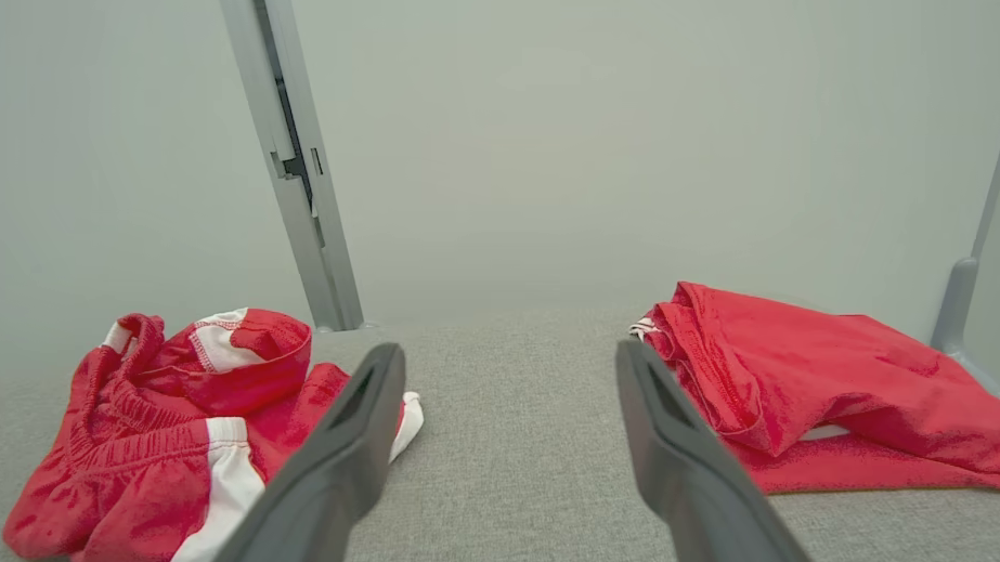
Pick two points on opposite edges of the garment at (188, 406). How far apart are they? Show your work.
Real size ~ 17.7 cm
Opposite edges: (72, 561), (261, 310)
Apparent size = sqrt((261 - 72)**2 + (561 - 310)**2) = 314 px
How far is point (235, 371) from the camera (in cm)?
32.2
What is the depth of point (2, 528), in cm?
27.9
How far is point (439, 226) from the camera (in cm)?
75.9
